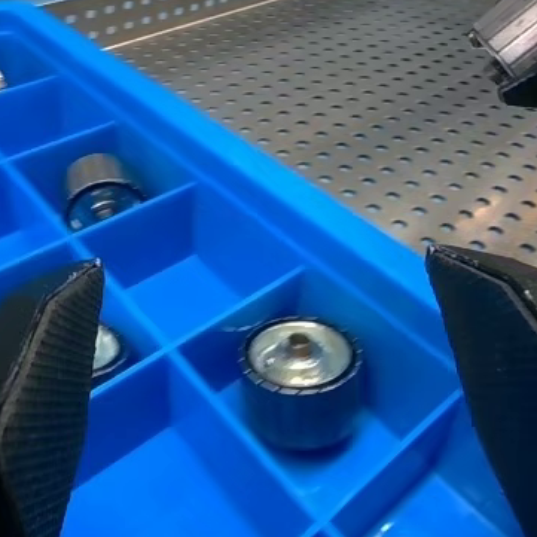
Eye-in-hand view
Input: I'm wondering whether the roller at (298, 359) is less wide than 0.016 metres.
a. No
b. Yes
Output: a
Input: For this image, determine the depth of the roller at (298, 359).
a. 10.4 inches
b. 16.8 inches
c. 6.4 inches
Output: c
